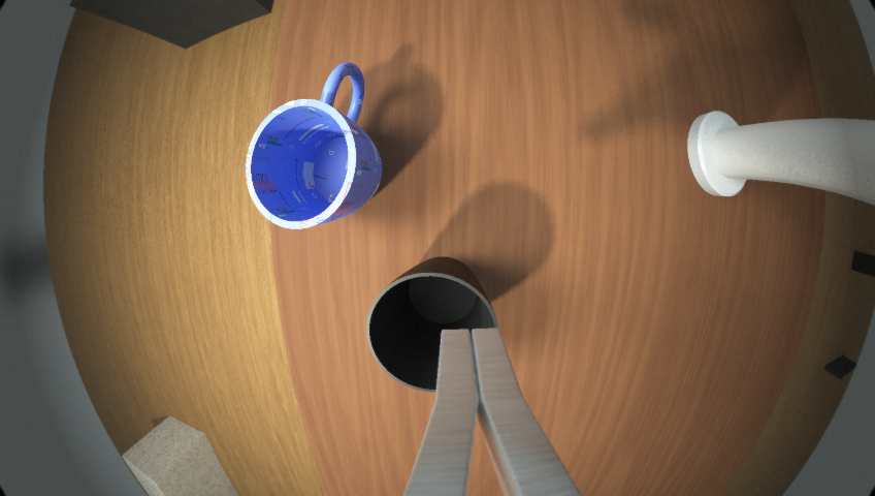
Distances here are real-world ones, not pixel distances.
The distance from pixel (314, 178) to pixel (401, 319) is 15.1 centimeters.
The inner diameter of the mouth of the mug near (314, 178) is 7.7 centimeters.
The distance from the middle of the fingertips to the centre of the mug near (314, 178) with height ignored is 13.2 centimeters.
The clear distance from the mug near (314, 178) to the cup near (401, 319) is 5.6 centimeters.
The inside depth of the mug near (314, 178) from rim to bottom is 8.4 centimeters.
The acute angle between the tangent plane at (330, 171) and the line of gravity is 90°.
